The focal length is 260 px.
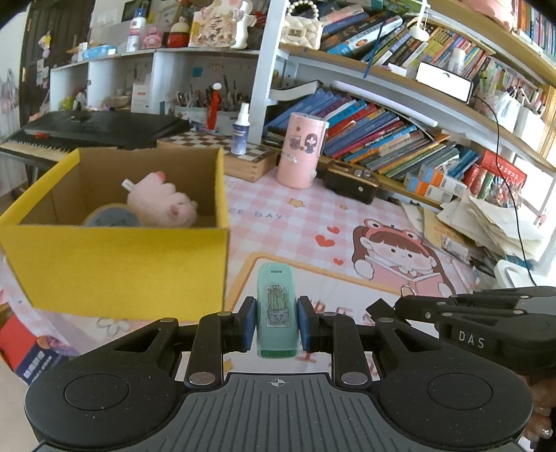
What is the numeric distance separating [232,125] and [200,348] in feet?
2.77

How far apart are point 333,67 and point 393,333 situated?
748 millimetres

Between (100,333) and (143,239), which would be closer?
(143,239)

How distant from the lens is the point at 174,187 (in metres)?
0.33

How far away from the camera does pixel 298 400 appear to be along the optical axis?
52 mm

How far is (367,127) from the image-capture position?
64.5 cm

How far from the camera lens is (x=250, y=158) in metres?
0.55

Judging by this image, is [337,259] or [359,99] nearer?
[337,259]

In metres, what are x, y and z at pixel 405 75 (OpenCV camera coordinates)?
(0.317, -0.413, 0.500)

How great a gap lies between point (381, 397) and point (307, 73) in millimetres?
926

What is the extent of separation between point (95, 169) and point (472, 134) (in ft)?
3.21

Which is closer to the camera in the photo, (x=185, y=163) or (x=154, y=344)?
(x=154, y=344)

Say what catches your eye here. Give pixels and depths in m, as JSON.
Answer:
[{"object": "pink cylinder", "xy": [301, 151], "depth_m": 0.526}, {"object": "tape roll", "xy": [111, 220], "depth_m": 0.264}, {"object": "spray bottle", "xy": [240, 129], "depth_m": 0.521}, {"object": "pink plush toy", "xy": [163, 205], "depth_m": 0.302}, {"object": "yellow cardboard box", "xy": [115, 268], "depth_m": 0.186}, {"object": "chessboard box", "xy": [250, 166], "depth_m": 0.543}]

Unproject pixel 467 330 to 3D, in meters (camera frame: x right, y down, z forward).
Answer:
(0.105, 0.051, 0.110)

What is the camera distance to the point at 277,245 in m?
0.39

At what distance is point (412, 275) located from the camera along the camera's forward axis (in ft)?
1.30

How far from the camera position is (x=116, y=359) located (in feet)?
0.20

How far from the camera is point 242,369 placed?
8.68 inches
